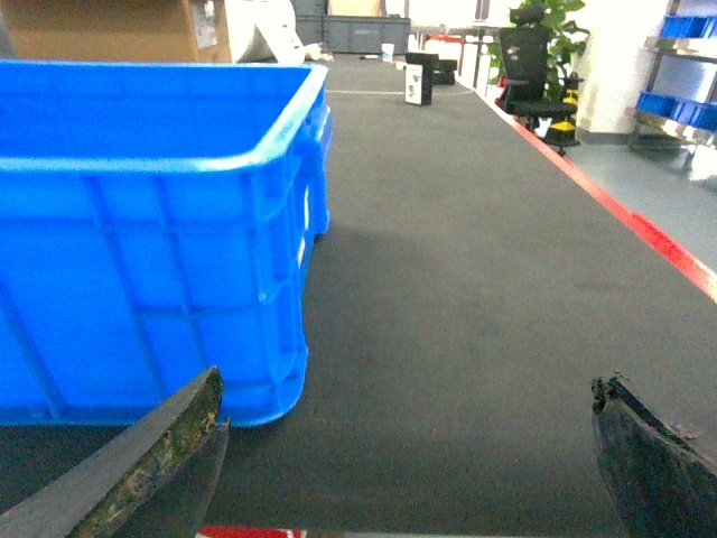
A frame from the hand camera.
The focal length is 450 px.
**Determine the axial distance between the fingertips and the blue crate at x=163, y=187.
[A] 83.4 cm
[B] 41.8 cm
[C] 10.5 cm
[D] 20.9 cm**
[C] 10.5 cm

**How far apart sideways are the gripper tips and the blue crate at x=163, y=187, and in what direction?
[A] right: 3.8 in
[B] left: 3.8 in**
[B] left: 3.8 in

